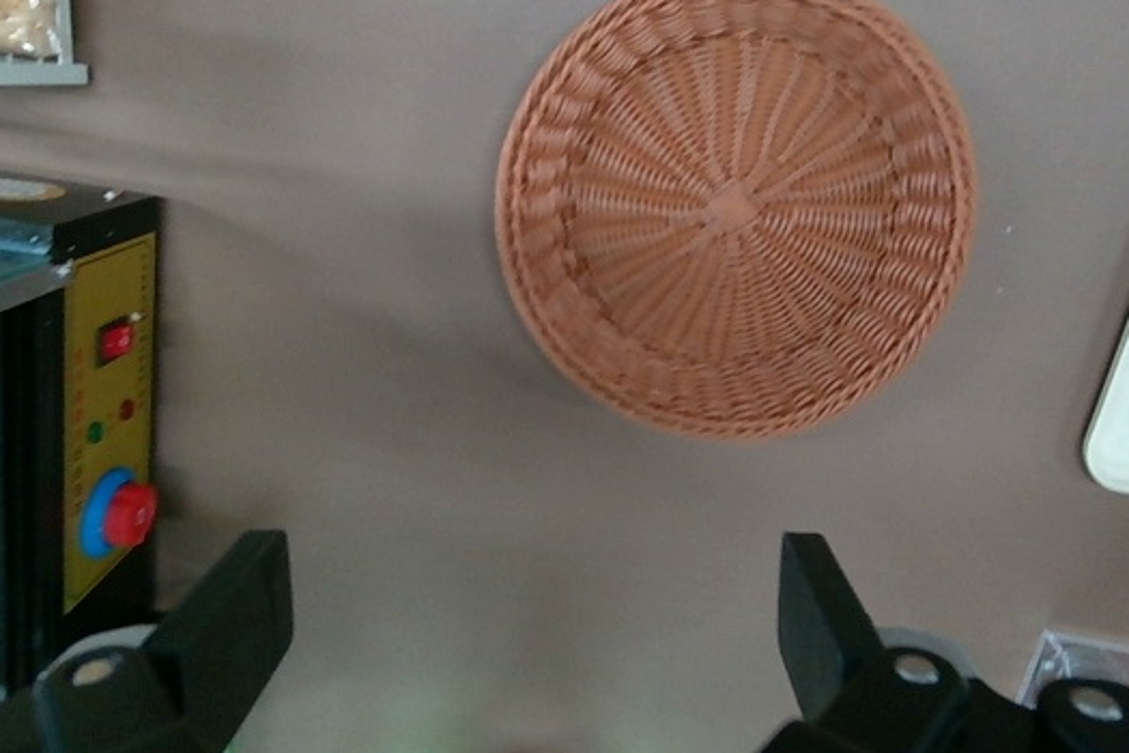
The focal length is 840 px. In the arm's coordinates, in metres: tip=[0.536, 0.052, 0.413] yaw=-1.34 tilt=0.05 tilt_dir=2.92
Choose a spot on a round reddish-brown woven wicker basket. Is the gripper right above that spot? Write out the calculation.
Round reddish-brown woven wicker basket: pixel (738, 199)
Spot straight below the gripper: (595, 230)
Gap right in the picture ≈ 0.094 m
Gap up in the picture ≈ 0.020 m
Picture right, in the arm's axes = (cos(yaw), sin(yaw)) = (cos(-1.34), sin(-1.34)) = (0.229, -0.973)
Picture up, in the arm's axes = (-sin(yaw), cos(yaw)) = (0.973, 0.229)
Move = gap right * picture right + gap up * picture up = 0.094 * (0.229, -0.973) + 0.020 * (0.973, 0.229) = (0.041, -0.087) m
Goal = tip + move = (0.536, 0.052) + (0.041, -0.087) = (0.577, -0.035) m
Length of the move = sqrt(0.041^2 + (-0.087)^2) = 0.096 m
Lined up (within 0.02 m)? 0.096 >= 0.02, so no
